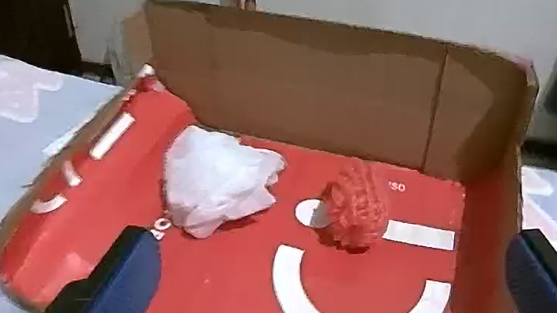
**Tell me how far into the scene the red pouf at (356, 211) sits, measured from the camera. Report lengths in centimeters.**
approx. 35.0 cm

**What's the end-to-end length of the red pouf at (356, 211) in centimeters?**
approx. 7.4 cm

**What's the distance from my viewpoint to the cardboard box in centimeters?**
approx. 39.9 cm

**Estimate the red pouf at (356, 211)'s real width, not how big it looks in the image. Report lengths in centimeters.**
approx. 4.9 cm

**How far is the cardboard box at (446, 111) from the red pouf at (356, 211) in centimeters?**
approx. 12.0 cm

